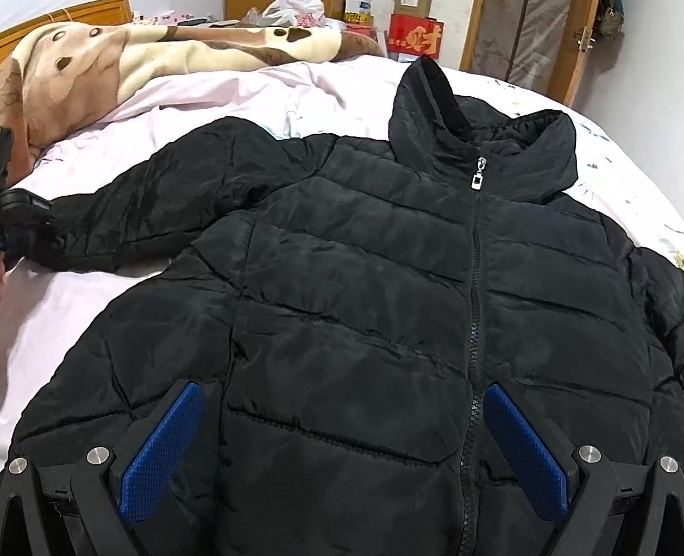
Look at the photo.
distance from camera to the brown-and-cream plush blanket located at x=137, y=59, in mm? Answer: 537mm
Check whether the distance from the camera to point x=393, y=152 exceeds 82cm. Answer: no
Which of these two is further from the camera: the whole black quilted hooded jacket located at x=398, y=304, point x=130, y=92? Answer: point x=130, y=92
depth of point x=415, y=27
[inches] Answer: 77.0in
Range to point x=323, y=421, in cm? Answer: 16.2cm
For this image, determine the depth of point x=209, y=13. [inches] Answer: 66.8in
